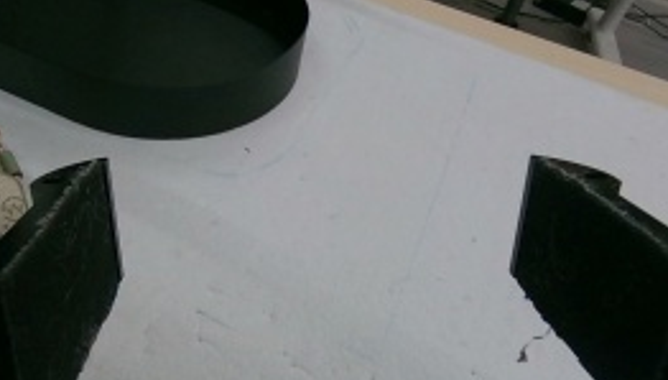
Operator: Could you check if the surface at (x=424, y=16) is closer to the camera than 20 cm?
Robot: No.
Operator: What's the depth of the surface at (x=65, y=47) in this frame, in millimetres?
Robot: Approximately 286 mm.
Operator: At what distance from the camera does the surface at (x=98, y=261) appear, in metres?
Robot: Somewhere near 0.093 m.
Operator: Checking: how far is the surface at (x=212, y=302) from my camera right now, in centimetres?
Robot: Depth: 19.8 cm.
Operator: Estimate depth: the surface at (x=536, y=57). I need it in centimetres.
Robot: 39.7 cm, roughly.
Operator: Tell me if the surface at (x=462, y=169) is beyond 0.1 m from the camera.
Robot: Yes.
